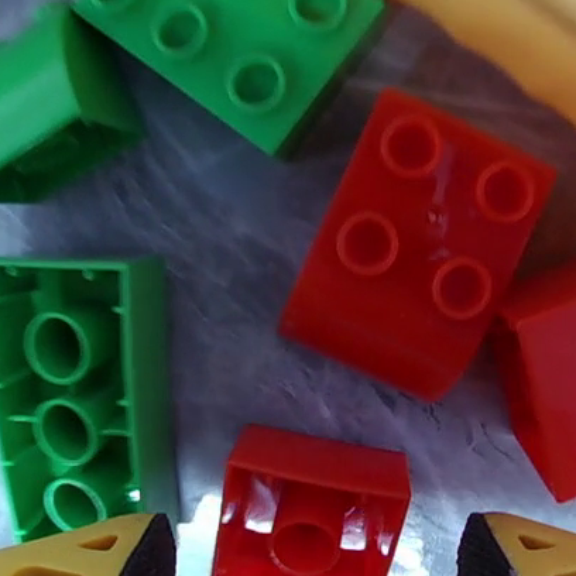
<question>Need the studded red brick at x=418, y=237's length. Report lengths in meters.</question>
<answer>0.043 metres</answer>
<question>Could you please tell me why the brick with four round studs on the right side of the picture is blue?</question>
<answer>That brick is actually red, not blue.</answer>
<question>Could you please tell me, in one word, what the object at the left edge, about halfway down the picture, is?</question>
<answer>Brick</answer>
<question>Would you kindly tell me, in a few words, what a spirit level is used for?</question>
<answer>Checking that surfaces are level</answer>
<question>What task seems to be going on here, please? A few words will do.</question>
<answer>Picking up toy bricks</answer>
